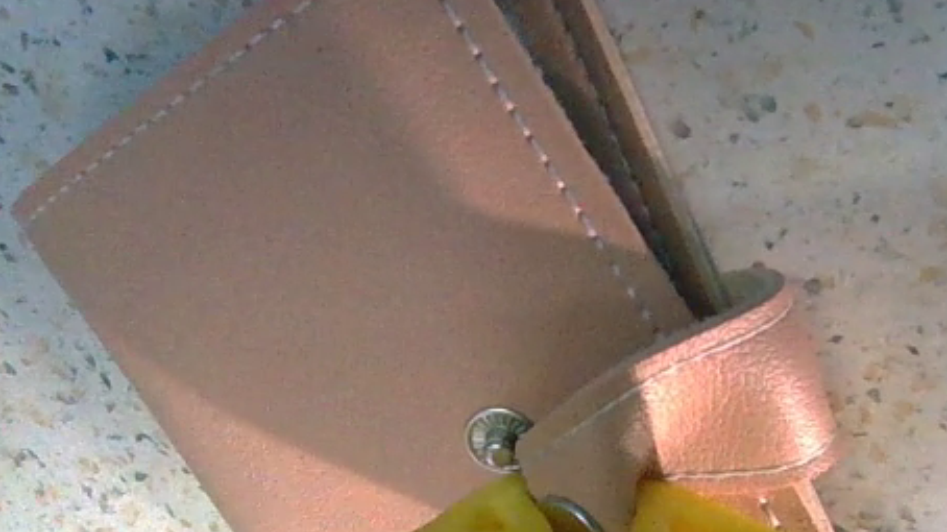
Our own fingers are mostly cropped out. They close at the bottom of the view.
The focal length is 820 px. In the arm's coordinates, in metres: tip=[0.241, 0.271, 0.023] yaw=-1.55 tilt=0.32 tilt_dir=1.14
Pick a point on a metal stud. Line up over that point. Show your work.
Metal stud: pixel (497, 439)
Spot straight below the gripper: (634, 454)
Error right in the picture ≈ -0.011 m
Error up in the picture ≈ 0.011 m
Picture right, in the arm's axes = (cos(yaw), sin(yaw)) = (cos(-1.55), sin(-1.55)) = (0.021, -1.000)
Picture up, in the arm's axes = (-sin(yaw), cos(yaw)) = (1.000, 0.021)
Move = error right * picture right + error up * picture up = -0.011 * (0.021, -1.000) + 0.011 * (1.000, 0.021) = (0.011, 0.011) m
Target = tip + move = (0.241, 0.271) + (0.011, 0.011) = (0.252, 0.282) m
Length of the move = sqrt(0.011^2 + 0.011^2) = 0.016 m
Lined up before moving (within 0.02 m)? 0.016 < 0.02, so yes
